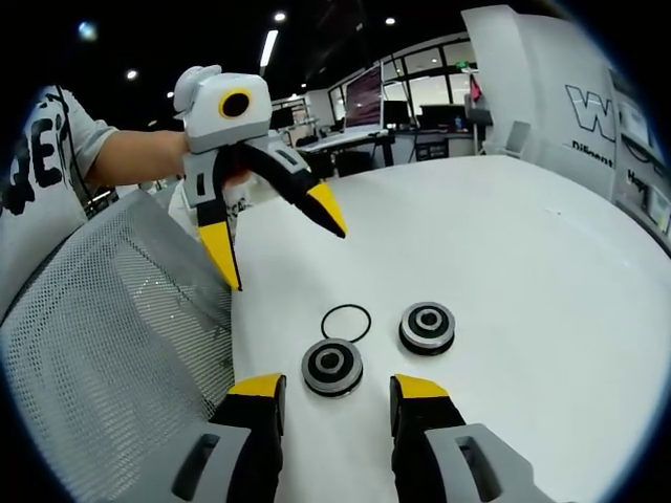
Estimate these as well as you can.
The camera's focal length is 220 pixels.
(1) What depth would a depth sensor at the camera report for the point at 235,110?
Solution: 5.2 inches
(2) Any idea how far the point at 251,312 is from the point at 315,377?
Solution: 4.6 inches
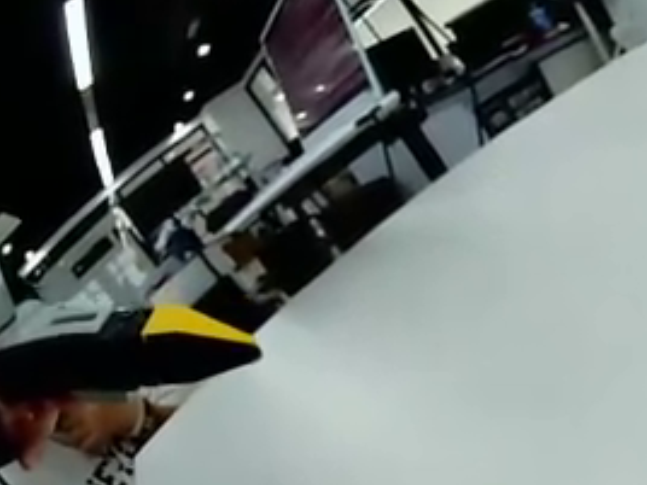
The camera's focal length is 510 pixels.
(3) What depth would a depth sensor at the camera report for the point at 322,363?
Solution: 13.4 inches
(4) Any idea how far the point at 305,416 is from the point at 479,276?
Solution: 5.3 inches
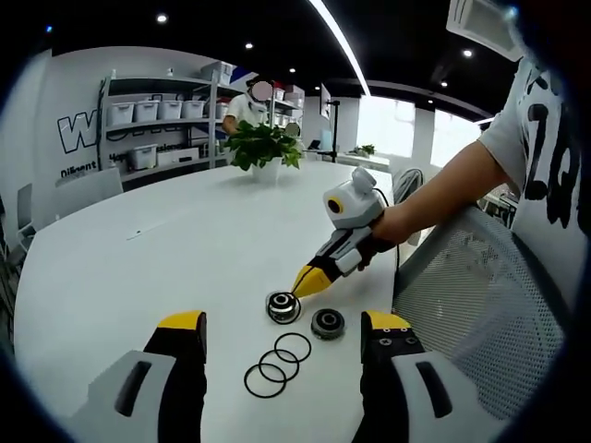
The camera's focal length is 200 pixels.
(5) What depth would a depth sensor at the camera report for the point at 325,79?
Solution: 161.3 inches
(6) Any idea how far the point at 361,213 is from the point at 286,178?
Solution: 32.9 inches
